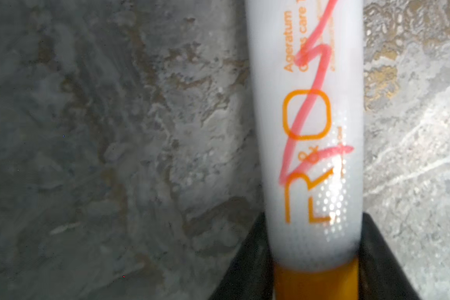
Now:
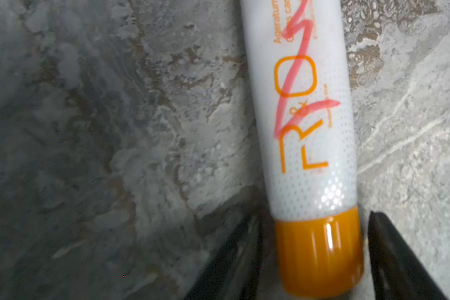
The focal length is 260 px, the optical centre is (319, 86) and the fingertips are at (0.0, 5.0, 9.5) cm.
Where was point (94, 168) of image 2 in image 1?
[89, 157]
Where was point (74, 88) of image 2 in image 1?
[70, 73]
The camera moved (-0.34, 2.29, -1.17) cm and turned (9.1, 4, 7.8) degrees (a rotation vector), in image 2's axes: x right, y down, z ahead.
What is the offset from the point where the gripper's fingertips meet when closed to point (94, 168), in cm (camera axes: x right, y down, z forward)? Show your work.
In image 1: (89, 157)
Lens distortion: small
With the camera's turn undone = (89, 157) rotated by (-9.1, -4, -7.8) degrees = (52, 248)
Disparity in y = 248 - 168 = 80 px
Pixels from centre = 248 - 86 = 162 px
Depth = (focal length * move down - pixels from centre * move ahead) / disparity = (260 * 2.29 - 162 * (-1.17)) / 80 = (595.4 - (-189.54)) / 80 = 784.94 / 80 = 9.8 cm
Right of the camera ~ -8.5 cm
Down from the camera ~ 2.9 cm
From the fingertips = (right, down, depth) - fingertips = (-8.5, 2.9, 9.8) - (0.0, 5.0, 9.5) = (-8.5, -2.1, 0.3) cm
Would closing now pinch that exact spot? no
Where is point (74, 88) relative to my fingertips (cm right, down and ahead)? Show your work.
In image 1: (70, 73)
Lens distortion: small
With the camera's turn undone = (70, 73) rotated by (-9.1, -4, -7.8) degrees = (32, 153)
Disparity in y = 153 - 88 = 65 px
Pixels from centre = 153 - 86 = 67 px
Depth = (focal length * move down - pixels from centre * move ahead) / disparity = (260 * 2.29 - 67 * (-1.17)) / 65 = (595.4 - (-78.39)) / 65 = 673.79 / 65 = 10.4 cm
Right of the camera = (x - centre x) * depth / focal length = (74 - 319) * 10.4 / 260 = -9.8 cm
Down from the camera = (y - centre y) * depth / focal length = (88 - 86) * 10.4 / 260 = 0.1 cm
From the fingertips = (right, down, depth) - fingertips = (-9.8, 0.1, 10.4) - (0.0, 5.0, 9.5) = (-9.8, -4.9, 0.9) cm
Would closing now pinch that exact spot? no
